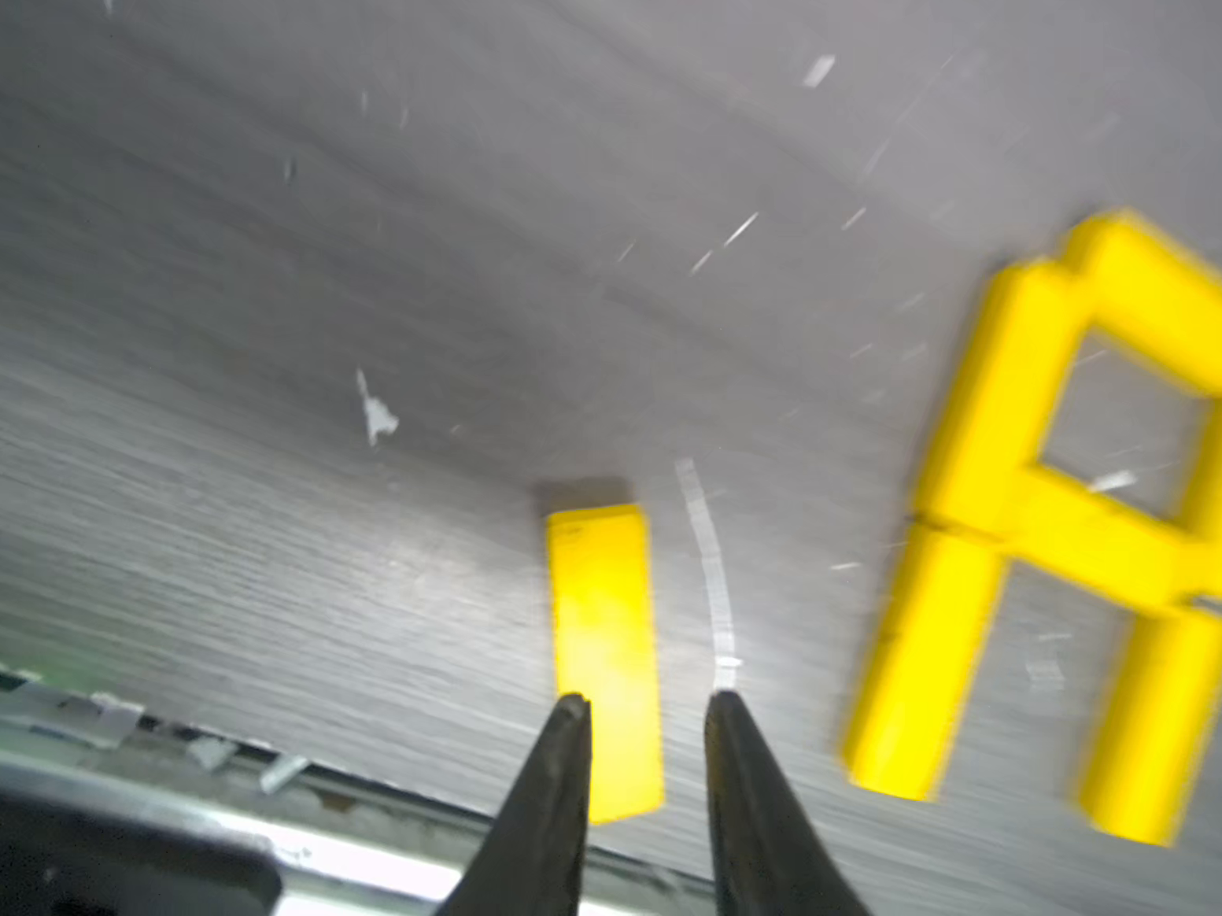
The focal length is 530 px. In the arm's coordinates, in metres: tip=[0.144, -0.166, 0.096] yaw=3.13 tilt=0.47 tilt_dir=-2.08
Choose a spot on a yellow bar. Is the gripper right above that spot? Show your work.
Yellow bar: at (597, 540)
Going straight down, the gripper lands at: (590, 605)
Offset right in the image ≈ 0.003 m
Offset up in the image ≈ 0.017 m
Image right, in the arm's axes = (cos(yaw), sin(yaw)) = (cos(3.13), sin(3.13)) = (-1.000, 0.012)
Image up, in the arm's axes = (-sin(yaw), cos(yaw)) = (-0.012, -1.000)
Move = offset right × image right + offset up × image up = 0.003 × (-1.000, 0.012) + 0.017 × (-0.012, -1.000) = (-0.003, -0.017) m
Goal = tip + move = (0.144, -0.166) + (-0.003, -0.017) = (0.141, -0.183) m
Length of the move = √((-0.003)² + (-0.017)²) = 0.017 m
Lined up (within 0.02 m)? 0.017 < 0.02, so yes
